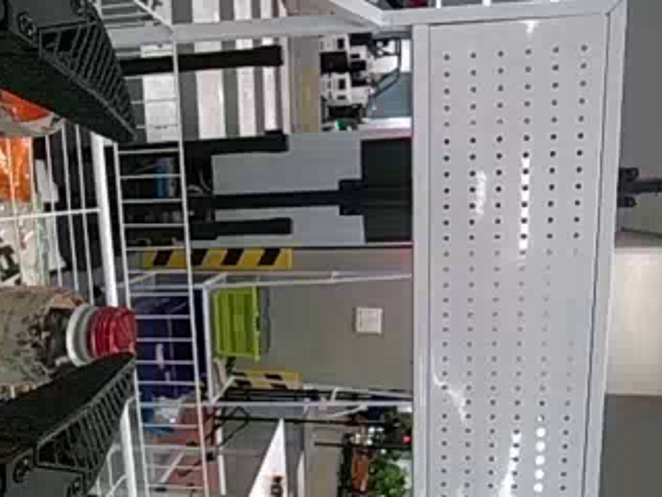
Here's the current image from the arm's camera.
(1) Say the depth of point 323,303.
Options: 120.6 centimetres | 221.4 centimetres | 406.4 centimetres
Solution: 221.4 centimetres
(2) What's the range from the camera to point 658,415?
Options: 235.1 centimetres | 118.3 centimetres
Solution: 235.1 centimetres
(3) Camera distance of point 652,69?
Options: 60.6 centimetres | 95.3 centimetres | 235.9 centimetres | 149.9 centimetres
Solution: 235.9 centimetres
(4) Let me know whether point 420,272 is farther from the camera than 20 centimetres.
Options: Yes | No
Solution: Yes
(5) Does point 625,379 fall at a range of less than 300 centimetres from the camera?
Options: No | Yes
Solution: Yes
